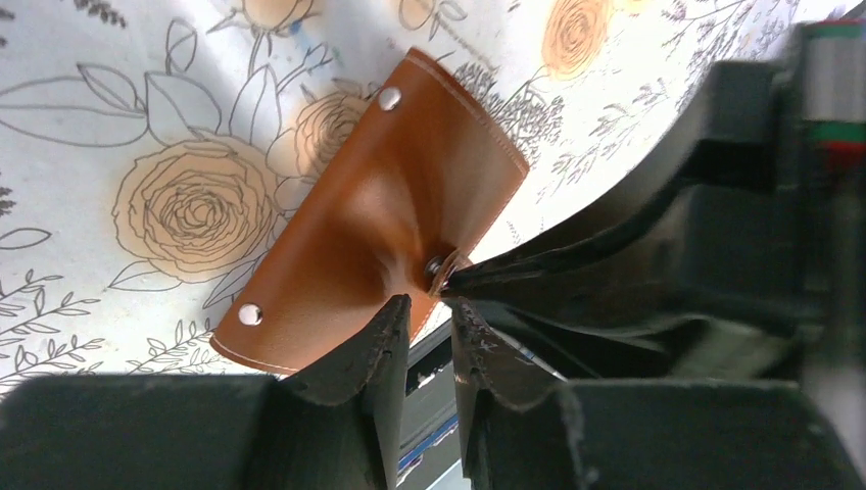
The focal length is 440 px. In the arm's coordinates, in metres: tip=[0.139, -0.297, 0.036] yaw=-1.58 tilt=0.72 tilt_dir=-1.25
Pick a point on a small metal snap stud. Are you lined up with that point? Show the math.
Small metal snap stud: pixel (389, 96)
Going straight down, the gripper lands at: (403, 283)
Gap right in the picture ~ 0.004 m
Gap up in the picture ~ 0.064 m
Picture right, in the arm's axes = (cos(yaw), sin(yaw)) = (cos(-1.58), sin(-1.58)) = (-0.009, -1.000)
Picture up, in the arm's axes = (-sin(yaw), cos(yaw)) = (1.000, -0.009)
Move = gap right * picture right + gap up * picture up = 0.004 * (-0.009, -1.000) + 0.064 * (1.000, -0.009) = (0.064, -0.005) m
Target = tip + move = (0.139, -0.297) + (0.064, -0.005) = (0.203, -0.302) m
Length of the move = sqrt(0.064**2 + (-0.005)**2) = 0.064 m
Lined up (within 0.02 m)? 0.064 >= 0.02, so no
